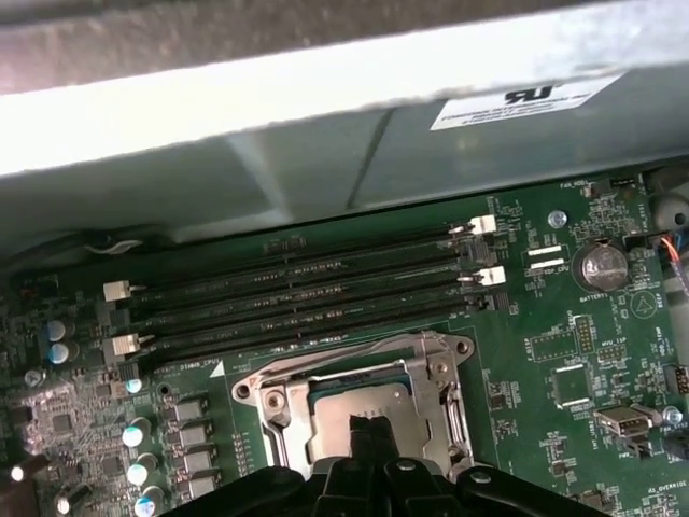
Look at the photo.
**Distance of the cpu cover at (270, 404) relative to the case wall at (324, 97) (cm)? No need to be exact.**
16 cm

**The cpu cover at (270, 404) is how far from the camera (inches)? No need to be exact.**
7 in

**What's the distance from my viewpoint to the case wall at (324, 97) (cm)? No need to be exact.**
3 cm

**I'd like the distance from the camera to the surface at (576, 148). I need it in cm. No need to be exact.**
13 cm

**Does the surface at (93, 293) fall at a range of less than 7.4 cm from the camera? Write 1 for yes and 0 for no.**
0

